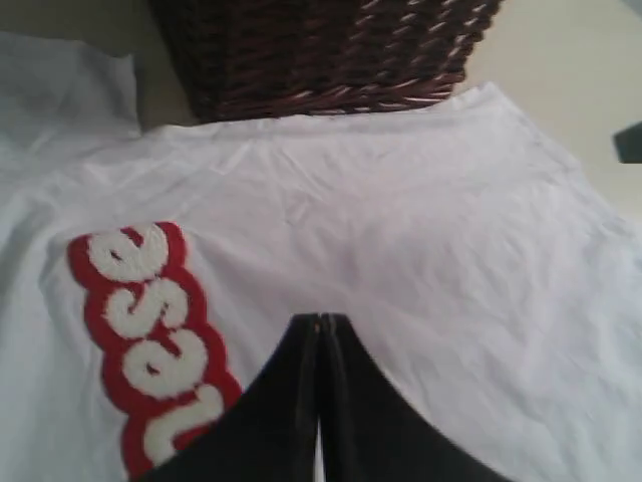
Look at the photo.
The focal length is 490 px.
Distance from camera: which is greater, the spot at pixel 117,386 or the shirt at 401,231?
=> the shirt at 401,231
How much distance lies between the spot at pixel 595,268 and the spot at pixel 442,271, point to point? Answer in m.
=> 0.142 m
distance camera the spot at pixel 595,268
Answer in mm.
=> 414 mm
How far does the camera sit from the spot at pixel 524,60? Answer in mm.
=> 614 mm
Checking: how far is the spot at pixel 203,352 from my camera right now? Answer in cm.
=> 29.1 cm
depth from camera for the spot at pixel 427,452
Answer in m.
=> 0.065 m
